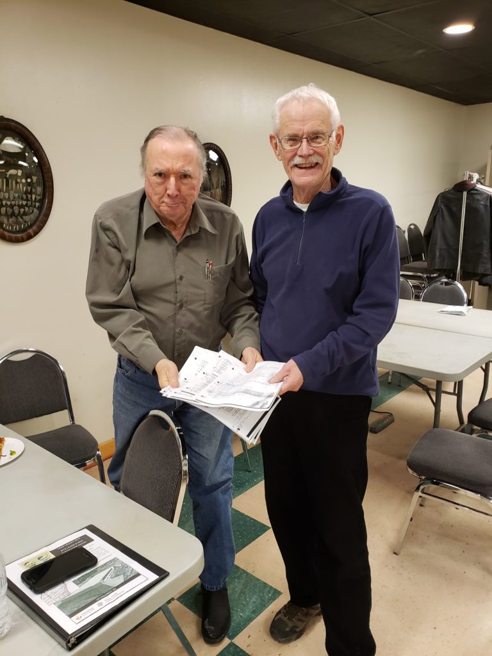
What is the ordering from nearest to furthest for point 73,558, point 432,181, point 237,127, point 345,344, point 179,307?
point 73,558
point 345,344
point 179,307
point 237,127
point 432,181

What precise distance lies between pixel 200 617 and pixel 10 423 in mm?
1249

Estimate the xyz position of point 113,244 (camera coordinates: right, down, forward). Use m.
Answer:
(-0.40, -0.25, 1.53)

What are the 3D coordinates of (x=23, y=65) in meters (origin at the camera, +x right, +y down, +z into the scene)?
(-1.08, -1.28, 2.48)

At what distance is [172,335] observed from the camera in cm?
159

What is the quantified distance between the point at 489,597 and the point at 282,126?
1.89 meters

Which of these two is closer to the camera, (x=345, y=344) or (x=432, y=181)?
(x=345, y=344)

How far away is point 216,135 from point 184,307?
2.39 meters

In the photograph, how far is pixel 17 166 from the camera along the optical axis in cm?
254

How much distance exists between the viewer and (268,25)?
335 centimetres

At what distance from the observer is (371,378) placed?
1.42 meters

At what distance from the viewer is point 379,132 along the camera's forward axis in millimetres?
5398

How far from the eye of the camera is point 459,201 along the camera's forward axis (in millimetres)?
5293

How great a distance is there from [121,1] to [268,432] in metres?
2.59

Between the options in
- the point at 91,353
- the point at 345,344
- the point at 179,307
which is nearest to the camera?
the point at 345,344

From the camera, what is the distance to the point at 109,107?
287 centimetres

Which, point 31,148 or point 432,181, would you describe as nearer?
point 31,148

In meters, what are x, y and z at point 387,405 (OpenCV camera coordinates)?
(1.06, 0.58, 3.84)

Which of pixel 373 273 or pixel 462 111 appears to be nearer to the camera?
pixel 373 273

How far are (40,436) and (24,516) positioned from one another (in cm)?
128

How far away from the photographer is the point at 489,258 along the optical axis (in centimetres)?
529

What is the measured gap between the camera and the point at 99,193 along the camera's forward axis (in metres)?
2.90

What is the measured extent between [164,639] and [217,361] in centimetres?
104
